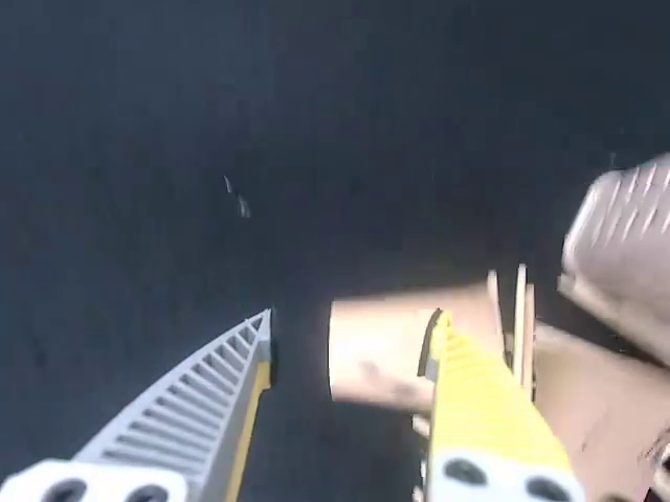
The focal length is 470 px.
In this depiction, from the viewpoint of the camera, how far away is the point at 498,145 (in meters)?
0.299

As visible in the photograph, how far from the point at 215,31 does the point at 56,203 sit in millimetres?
153

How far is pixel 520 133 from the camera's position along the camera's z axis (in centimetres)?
29.9

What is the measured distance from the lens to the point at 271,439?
0.294 meters

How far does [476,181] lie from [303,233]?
0.113 meters

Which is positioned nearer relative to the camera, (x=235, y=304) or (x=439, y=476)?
(x=439, y=476)

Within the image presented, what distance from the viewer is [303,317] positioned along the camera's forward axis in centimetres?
29.5

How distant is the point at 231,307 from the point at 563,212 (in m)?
0.213

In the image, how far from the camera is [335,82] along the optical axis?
0.307 meters

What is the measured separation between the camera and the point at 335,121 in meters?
0.304

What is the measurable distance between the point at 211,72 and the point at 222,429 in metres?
0.273

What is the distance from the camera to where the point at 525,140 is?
298 millimetres

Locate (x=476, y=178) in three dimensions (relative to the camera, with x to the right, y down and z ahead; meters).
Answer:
(0.096, -0.041, 0.298)

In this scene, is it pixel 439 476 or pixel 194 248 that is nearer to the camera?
pixel 439 476

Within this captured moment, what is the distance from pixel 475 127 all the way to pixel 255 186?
14.4cm

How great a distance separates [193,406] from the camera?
9.2cm

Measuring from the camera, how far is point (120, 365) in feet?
0.977

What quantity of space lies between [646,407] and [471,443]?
212mm

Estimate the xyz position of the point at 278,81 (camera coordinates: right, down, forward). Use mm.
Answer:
(-29, -106, 309)

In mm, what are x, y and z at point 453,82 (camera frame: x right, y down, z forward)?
(83, -104, 304)

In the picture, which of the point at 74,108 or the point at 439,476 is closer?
the point at 439,476
